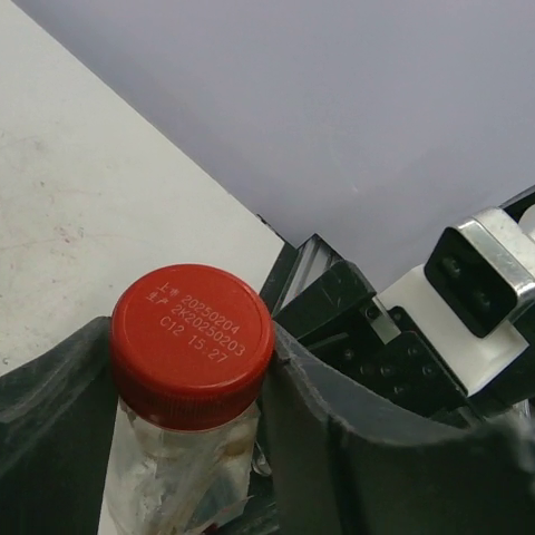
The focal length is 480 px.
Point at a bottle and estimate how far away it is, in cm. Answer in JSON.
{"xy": [191, 320], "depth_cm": 11.5}
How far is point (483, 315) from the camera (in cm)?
19.8
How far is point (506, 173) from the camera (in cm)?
60.3
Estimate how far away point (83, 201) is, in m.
0.551
